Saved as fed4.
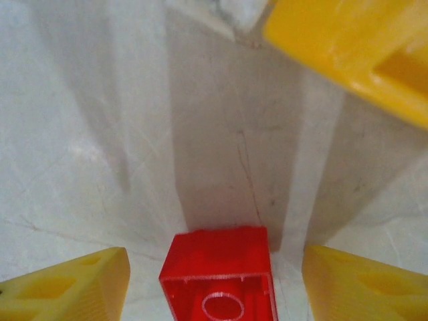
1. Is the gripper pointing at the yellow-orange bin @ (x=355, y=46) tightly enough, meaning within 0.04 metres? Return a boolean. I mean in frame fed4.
false
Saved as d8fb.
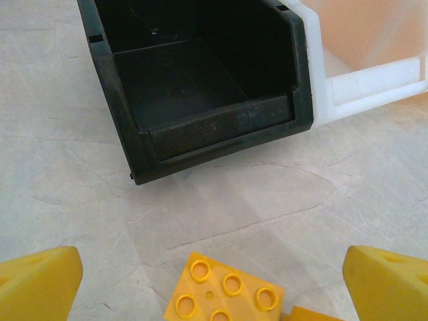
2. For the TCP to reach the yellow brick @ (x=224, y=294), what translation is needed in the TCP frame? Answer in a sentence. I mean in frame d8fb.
Relative to the jaws and in their own frame, the yellow brick @ (x=224, y=294) is 0.01 metres right, 0.03 metres down and 0.01 metres forward.
